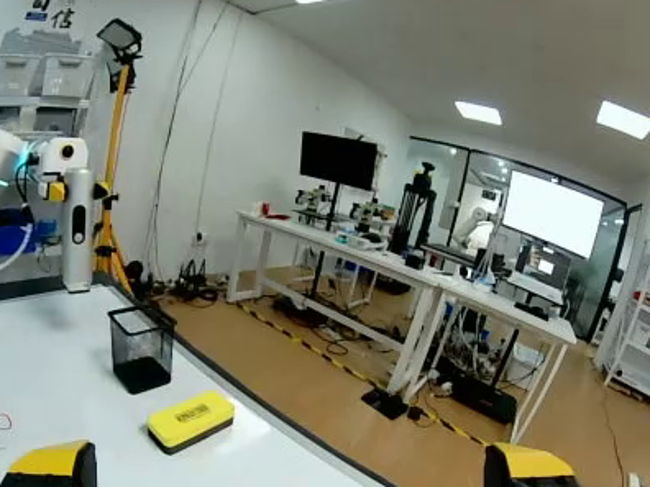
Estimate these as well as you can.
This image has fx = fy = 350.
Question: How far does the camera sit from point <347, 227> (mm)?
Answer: Approx. 2823 millimetres.

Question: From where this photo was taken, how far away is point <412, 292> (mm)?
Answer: Approx. 4261 millimetres.

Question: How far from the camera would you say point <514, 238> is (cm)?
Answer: Approx. 271.8 centimetres.

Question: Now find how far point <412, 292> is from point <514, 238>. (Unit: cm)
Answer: Approx. 177.9 centimetres.

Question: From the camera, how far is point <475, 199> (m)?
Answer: Approx. 5.425 metres.

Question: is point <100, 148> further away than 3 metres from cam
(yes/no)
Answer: No.

